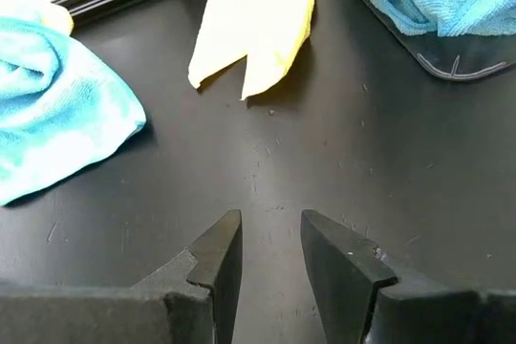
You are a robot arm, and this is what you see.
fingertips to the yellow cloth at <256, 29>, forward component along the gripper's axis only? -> ~8.6 in
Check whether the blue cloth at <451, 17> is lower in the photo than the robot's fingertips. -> no
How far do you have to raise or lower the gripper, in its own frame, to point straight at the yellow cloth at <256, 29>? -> 3.4 in up
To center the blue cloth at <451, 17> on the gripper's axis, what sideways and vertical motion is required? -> 5.2 in to the right, 3.4 in up
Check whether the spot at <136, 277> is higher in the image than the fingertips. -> no
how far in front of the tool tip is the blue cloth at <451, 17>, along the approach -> ~5.6 in
